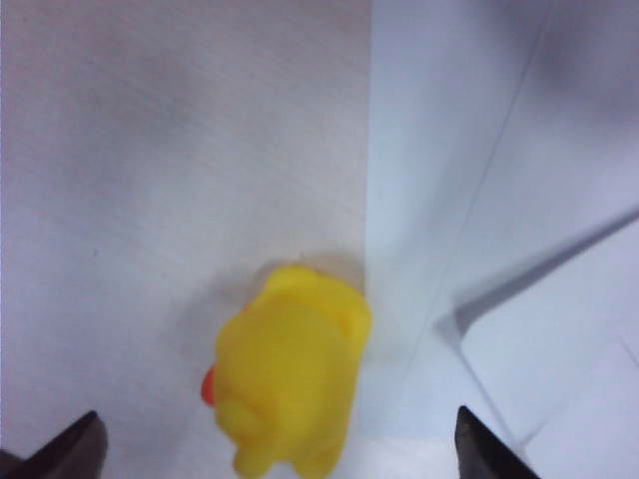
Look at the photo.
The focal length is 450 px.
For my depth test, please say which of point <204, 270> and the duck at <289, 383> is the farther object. point <204, 270>
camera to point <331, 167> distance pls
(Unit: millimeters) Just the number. 135
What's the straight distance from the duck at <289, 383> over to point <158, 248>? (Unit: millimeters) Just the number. 70
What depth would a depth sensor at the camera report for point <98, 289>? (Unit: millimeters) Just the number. 148
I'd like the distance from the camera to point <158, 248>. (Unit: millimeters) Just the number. 144
